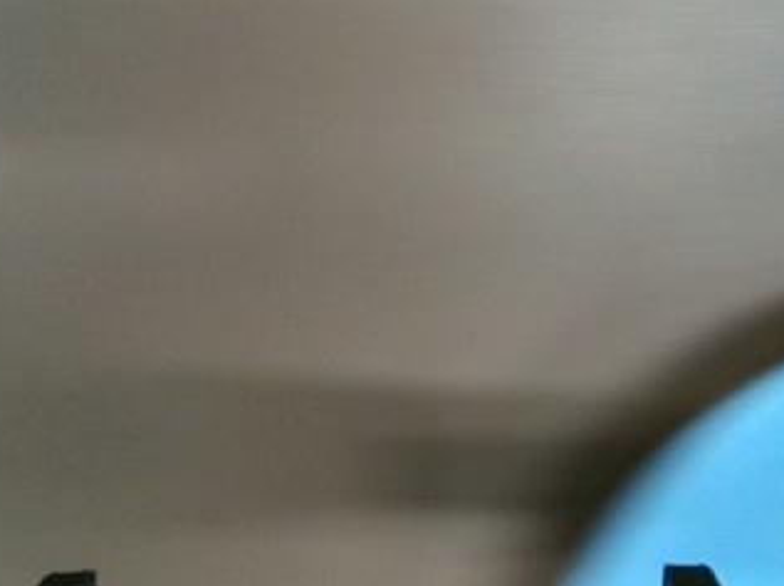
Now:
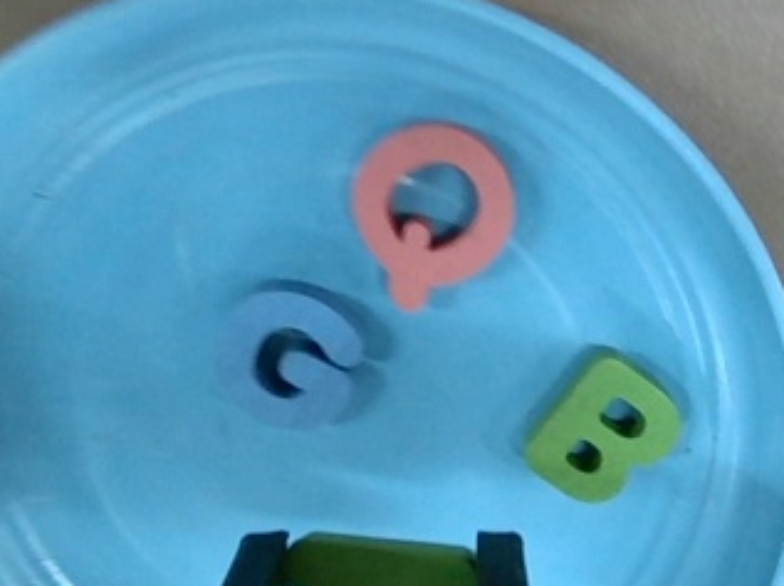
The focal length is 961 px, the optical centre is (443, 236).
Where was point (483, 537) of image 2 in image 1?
on the gripper
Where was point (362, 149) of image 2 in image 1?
out of view
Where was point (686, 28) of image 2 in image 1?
out of view
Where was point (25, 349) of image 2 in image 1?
out of view
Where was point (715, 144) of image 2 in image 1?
out of view
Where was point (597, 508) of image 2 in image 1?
out of view
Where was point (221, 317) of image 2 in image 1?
out of view
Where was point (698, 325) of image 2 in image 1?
out of view
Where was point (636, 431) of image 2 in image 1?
out of view
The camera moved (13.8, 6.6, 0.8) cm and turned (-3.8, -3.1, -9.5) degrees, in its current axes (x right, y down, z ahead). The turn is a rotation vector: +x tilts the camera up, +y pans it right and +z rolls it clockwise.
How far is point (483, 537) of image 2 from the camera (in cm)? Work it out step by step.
In image 1: it moves with the camera, so can't triangulate
Depth by eye ≈ 15.5 cm
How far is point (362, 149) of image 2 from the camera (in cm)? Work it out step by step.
In image 1: out of view, so can't triangulate
Depth by eye ≈ 19.4 cm
